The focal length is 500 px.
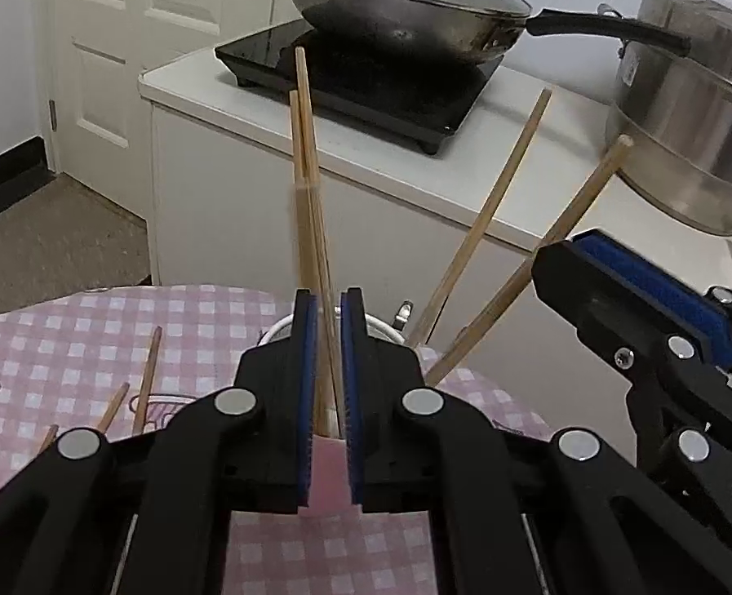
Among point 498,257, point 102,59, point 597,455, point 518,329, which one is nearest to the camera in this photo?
point 597,455

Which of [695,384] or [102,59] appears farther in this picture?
[102,59]

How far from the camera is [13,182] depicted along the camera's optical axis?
1392 mm

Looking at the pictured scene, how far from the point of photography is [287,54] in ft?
1.68

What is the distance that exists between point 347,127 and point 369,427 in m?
0.46

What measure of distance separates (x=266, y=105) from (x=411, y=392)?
0.48 metres

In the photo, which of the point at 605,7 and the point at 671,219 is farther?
the point at 605,7

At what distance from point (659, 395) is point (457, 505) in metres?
0.05

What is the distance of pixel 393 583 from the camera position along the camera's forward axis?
0.26m

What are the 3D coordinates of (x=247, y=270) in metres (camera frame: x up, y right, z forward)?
(0.030, -0.141, 0.594)

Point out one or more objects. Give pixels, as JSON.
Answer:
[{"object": "chopstick", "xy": [308, 230]}, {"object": "cup", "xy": [329, 479]}]

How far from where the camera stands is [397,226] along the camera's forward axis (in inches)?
18.62

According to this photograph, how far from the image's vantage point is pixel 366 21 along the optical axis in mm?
473

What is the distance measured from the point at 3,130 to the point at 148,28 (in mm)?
726

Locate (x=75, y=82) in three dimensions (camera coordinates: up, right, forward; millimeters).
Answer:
(603, -870, 1224)

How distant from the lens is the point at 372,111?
46.1 cm

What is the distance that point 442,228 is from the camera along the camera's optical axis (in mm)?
456

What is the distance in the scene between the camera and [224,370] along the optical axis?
34.5 cm
